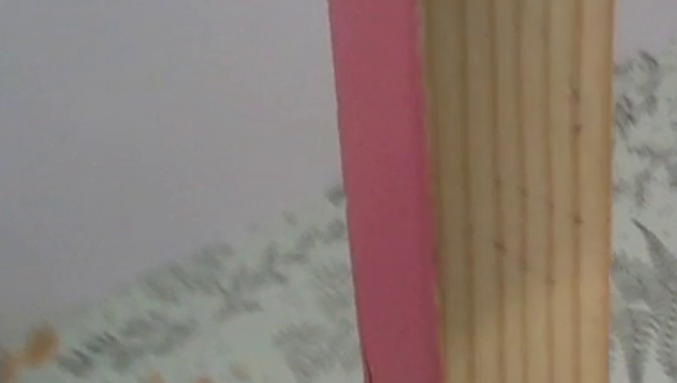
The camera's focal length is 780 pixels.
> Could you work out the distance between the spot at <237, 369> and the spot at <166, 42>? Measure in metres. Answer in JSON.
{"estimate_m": 0.210}
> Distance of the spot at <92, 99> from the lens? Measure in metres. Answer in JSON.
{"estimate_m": 0.441}
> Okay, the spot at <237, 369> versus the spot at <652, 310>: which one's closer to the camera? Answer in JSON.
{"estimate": "spot at <652, 310>"}
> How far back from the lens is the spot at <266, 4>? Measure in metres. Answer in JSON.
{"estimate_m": 0.416}
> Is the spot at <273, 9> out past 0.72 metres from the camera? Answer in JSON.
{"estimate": false}
